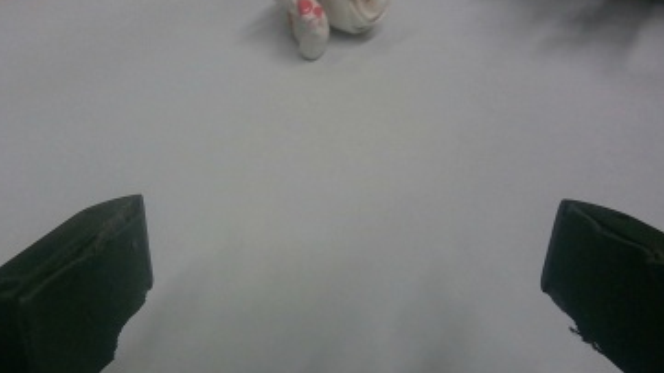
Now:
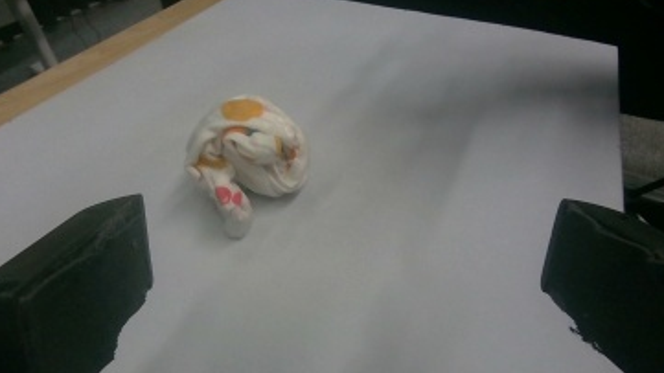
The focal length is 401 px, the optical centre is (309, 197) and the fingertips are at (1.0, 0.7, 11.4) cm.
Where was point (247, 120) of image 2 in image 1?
out of view
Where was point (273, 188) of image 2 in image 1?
[351, 18]
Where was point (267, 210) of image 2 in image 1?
[341, 45]
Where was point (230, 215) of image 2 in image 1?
[308, 29]
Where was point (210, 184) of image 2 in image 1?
out of view
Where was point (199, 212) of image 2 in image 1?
[275, 38]
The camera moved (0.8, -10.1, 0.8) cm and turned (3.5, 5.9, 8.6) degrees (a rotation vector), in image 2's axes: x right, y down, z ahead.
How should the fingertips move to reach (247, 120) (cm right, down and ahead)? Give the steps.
Match in image 1: out of view, so can't triangulate
Depth by eye ≈ 25.3 cm
Right of the camera = (x - centre x) · depth / focal length = (247 - 309) · 25.3 / 401 = -3.9 cm
Down from the camera = (y - centre y) · depth / focal length = (120 - 197) · 25.3 / 401 = -4.9 cm
From the fingertips = (right, down, depth) - fingertips = (-3.9, -4.9, 25.3) - (1.0, 0.7, 11.4) = (-4.9, -5.6, 13.9) cm
Is that point where the fingertips would close? no
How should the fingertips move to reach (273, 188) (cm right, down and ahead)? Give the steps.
Match in image 1: (351, 18)
Lens distortion: small
With the camera's turn undone = (351, 18) rotated by (-3.5, -5.9, -8.6) degrees = (285, 46)
Parallax in y = 46 - 188 = -142 px
Pixels from centre = 46 - 197 = -151 px
Depth = (focal length · move down - pixels from centre · move ahead) / parallax = (401 · (-10.1) - (-151) · 0.8) / (-142) = (-4050.1 - (-120.8)) / (-142) = -3929.3 / (-142) = 27.7 cm
Right of the camera = (x - centre x) · depth / focal length = (273 - 309) · 27.7 / 401 = -2.5 cm
Down from the camera = (y - centre y) · depth / focal length = (188 - 197) · 27.7 / 401 = -0.6 cm
From the fingertips = (right, down, depth) - fingertips = (-2.5, -0.6, 27.7) - (1.0, 0.7, 11.4) = (-3.5, -1.3, 16.3) cm
Is that point where the fingertips would close? no
